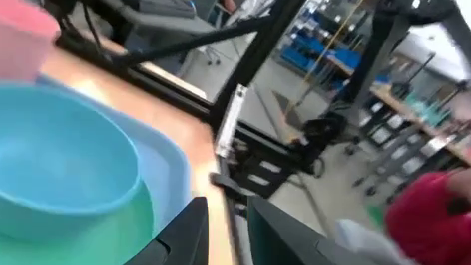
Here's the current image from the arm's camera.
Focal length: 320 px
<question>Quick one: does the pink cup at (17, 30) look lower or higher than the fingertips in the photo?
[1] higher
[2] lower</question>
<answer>[1]</answer>
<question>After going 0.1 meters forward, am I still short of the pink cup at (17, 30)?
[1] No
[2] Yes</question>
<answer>[2]</answer>
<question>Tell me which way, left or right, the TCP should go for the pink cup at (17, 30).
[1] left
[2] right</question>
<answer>[1]</answer>
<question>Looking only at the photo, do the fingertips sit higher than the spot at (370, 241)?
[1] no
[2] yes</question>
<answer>[2]</answer>
